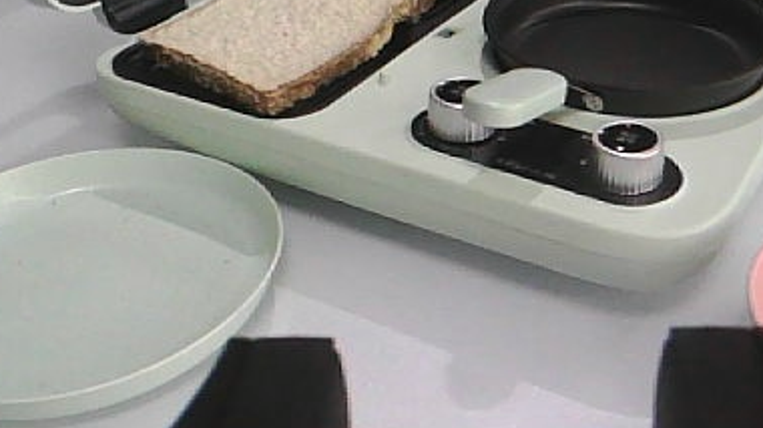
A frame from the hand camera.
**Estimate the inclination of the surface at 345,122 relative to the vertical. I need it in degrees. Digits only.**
90

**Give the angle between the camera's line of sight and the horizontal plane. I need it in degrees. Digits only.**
35

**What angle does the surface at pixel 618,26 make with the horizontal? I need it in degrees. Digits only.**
2

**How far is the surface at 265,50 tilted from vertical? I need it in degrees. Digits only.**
87

